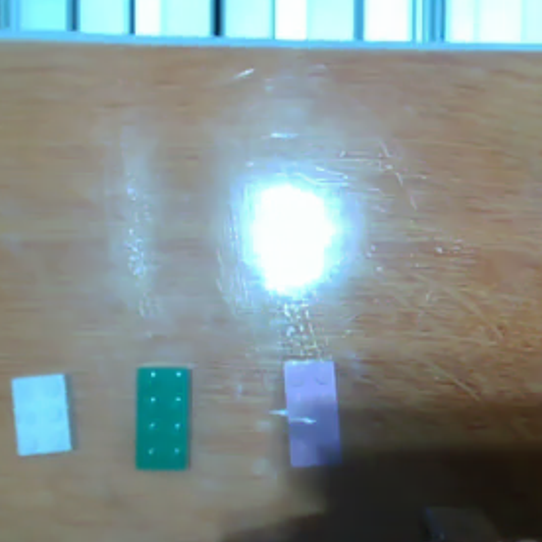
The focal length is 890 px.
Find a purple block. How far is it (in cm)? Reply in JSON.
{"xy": [307, 374], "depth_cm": 27.7}
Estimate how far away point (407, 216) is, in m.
0.285
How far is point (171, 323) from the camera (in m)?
0.284
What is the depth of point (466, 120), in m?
0.285
